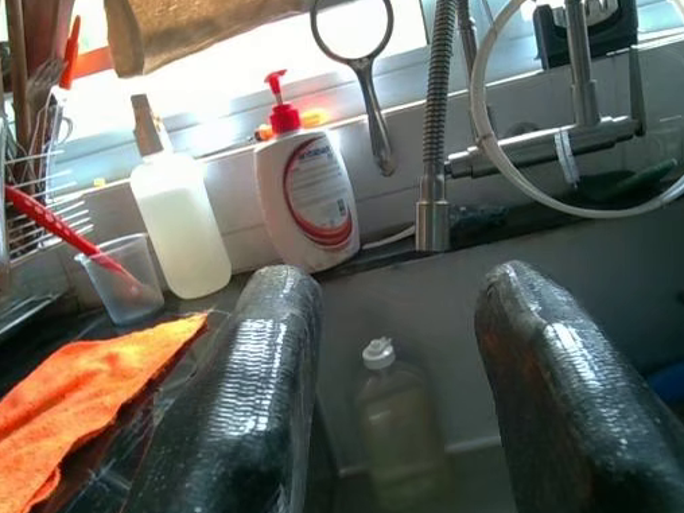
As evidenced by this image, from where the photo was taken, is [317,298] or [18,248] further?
[18,248]

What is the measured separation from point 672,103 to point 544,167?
0.478 feet

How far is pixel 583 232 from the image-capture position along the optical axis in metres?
0.493

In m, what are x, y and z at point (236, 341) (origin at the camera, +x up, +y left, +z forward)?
(-0.011, 0.014, 0.069)

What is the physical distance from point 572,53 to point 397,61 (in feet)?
0.643

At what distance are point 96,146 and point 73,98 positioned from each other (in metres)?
0.062

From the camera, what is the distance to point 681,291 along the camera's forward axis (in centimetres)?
50.4

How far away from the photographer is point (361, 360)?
0.543 metres

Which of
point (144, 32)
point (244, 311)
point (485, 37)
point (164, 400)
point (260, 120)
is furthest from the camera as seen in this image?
point (260, 120)

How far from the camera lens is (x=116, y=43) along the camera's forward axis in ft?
1.730

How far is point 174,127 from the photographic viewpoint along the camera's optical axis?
64.9 cm

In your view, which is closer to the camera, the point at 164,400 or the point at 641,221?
the point at 164,400

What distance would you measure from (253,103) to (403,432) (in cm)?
40.5

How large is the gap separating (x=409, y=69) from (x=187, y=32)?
0.781 feet

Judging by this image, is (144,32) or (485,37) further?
(144,32)

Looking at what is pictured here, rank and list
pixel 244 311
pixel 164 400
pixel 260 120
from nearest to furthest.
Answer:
pixel 244 311, pixel 164 400, pixel 260 120

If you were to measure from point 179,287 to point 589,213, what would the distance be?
1.332 feet

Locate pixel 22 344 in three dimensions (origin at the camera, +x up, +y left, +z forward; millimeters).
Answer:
(-89, 324, 549)

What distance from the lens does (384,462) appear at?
505 mm

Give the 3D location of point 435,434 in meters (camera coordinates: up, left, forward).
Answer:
(-0.174, -0.092, 0.516)

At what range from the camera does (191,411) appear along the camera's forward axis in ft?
0.198

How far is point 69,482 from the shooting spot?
295 mm

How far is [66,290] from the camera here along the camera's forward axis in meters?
0.607
